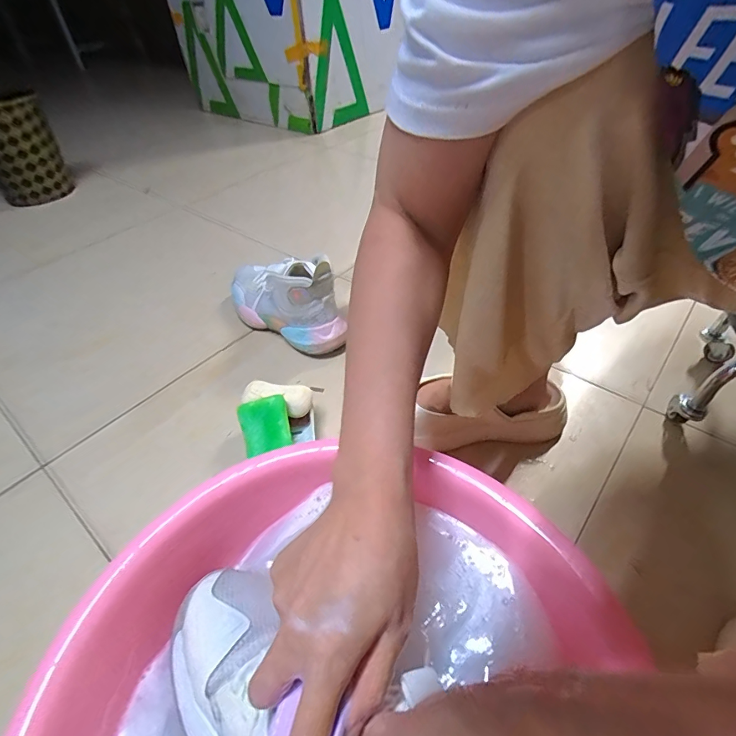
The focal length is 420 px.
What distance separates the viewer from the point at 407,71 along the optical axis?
0.24 m

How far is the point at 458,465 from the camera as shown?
36.8cm

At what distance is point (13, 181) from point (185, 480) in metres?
1.39

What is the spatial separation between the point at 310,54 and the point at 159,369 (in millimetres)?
1377

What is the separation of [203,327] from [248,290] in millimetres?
111

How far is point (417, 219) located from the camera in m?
0.30

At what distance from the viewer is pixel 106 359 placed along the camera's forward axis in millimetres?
729

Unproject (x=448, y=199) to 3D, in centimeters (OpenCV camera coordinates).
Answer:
(5.6, -11.7, 29.3)

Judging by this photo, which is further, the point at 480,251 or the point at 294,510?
the point at 294,510

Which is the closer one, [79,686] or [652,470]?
[79,686]

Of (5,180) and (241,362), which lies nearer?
(241,362)

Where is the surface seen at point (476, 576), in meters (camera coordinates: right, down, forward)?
(0.089, 0.171, 0.345)

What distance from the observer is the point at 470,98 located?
0.22 metres

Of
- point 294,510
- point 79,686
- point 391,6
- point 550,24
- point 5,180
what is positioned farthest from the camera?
point 391,6

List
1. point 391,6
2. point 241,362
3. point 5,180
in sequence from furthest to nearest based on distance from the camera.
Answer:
point 391,6 → point 5,180 → point 241,362

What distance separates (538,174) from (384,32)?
6.221ft

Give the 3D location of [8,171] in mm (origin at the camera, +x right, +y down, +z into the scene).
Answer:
(-1117, -609, 1307)

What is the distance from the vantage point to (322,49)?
1.53m

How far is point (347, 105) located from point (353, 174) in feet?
0.88

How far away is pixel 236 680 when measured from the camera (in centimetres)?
27.3

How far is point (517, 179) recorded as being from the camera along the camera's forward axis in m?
0.25

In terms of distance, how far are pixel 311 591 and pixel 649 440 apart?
53.1 cm

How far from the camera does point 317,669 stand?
20.6cm
